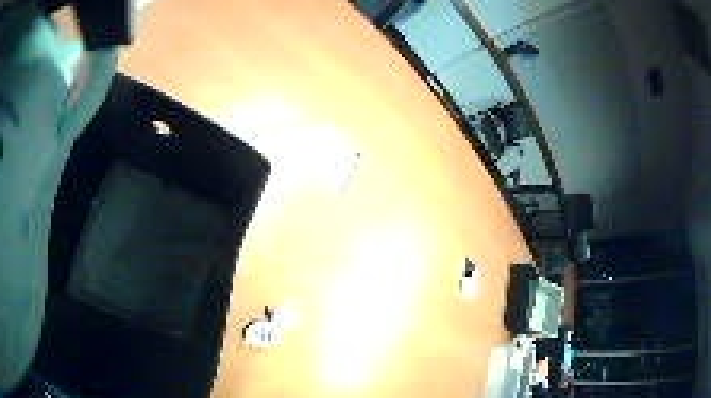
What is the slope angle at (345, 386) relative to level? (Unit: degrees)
0°

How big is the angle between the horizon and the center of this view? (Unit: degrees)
51°

